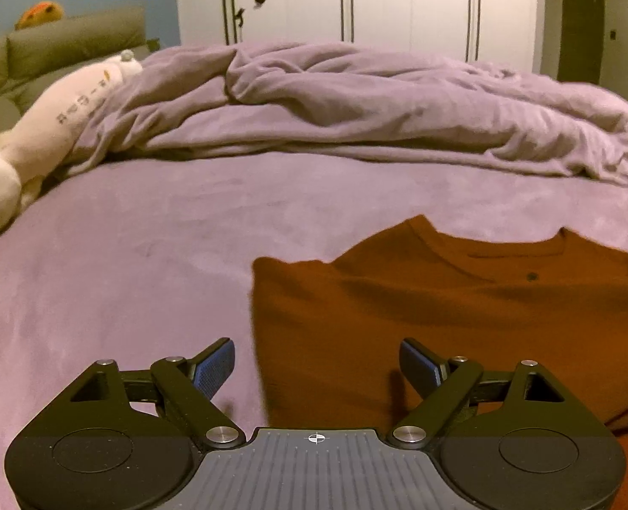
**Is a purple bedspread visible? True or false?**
true

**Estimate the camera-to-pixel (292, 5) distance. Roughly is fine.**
roughly 1.58 m

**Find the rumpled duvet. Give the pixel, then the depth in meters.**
(357, 100), 0.46 m

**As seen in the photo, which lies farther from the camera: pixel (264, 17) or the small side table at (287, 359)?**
no small side table in this image

